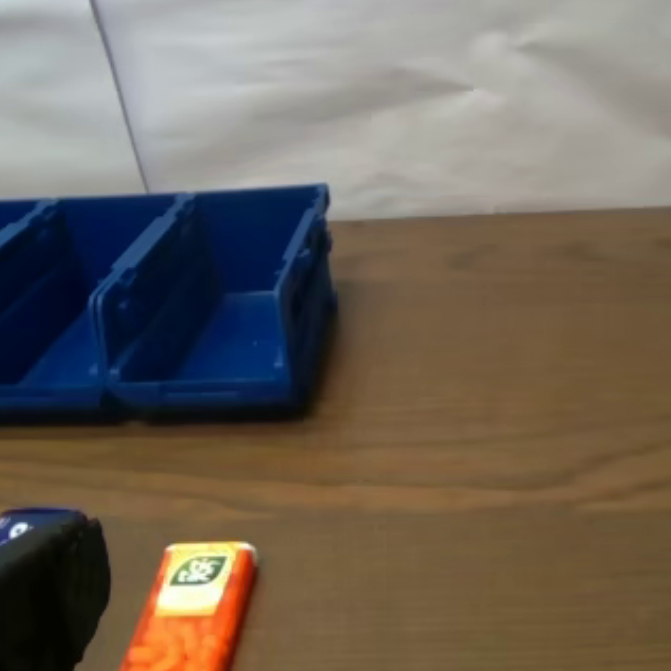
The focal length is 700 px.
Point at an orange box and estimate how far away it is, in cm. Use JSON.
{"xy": [181, 646], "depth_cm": 25.1}
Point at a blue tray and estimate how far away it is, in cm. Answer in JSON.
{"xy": [139, 302], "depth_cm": 38.3}
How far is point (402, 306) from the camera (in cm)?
48.3
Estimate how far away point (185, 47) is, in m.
0.536
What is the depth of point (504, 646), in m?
0.261
